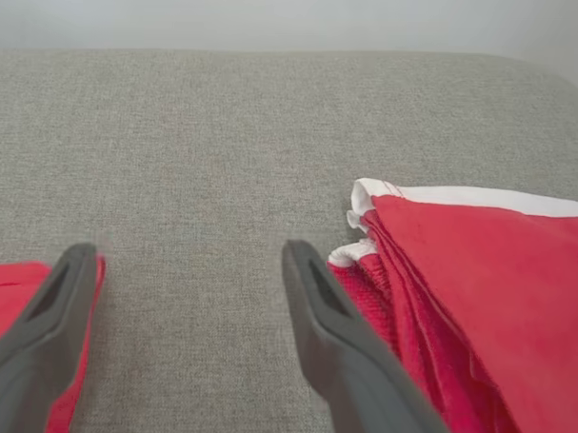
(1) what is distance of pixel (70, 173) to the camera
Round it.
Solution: That's 24 cm.
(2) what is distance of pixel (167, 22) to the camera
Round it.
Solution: That's 48 cm.
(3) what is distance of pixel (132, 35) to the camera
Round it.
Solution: That's 48 cm.
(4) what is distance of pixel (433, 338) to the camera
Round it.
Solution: That's 17 cm.
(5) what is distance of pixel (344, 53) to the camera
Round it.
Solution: That's 39 cm.
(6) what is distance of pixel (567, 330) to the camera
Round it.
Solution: That's 19 cm.
